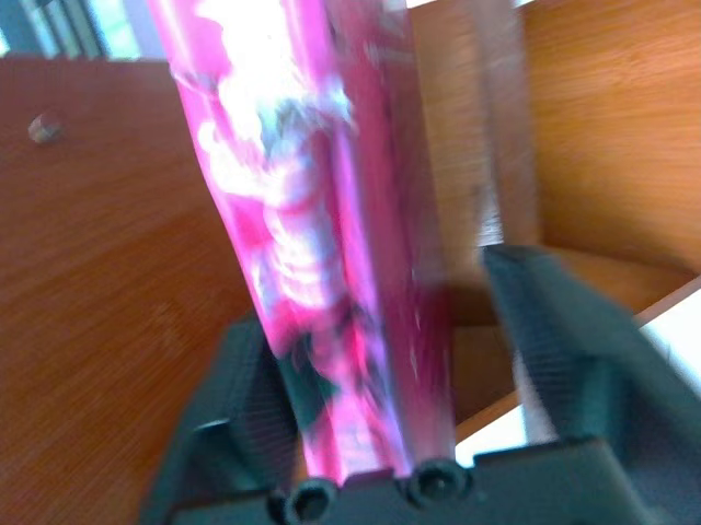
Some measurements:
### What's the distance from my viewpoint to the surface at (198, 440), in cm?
About 6.7cm

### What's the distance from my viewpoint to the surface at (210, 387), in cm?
About 7.0cm

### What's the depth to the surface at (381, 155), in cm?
About 7.8cm

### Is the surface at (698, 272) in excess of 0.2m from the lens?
Yes

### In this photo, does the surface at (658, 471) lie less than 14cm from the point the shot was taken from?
Yes

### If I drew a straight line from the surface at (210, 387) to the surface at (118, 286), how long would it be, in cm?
About 10.5cm

